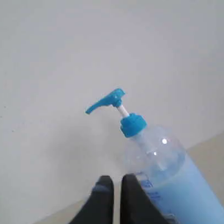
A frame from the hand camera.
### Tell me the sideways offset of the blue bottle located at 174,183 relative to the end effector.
That's 7.3 cm to the right.

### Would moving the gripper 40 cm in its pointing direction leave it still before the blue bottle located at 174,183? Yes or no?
no

